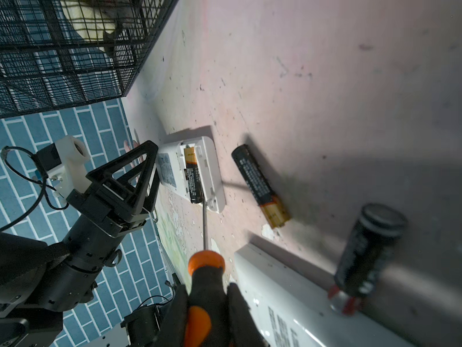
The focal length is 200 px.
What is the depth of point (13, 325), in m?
0.182
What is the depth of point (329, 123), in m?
0.067
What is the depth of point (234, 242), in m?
0.159
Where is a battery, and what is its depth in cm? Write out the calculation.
Location: (274, 211)
Endpoints: (237, 147), (282, 226)
Apparent size = √((282 − 237)² + (226 − 147)²) = 91 px
Actual size ≈ 4.3 cm
Depth = focal length × actual size / apparent size = 200 × 4.3 / 91 = 9.5 cm
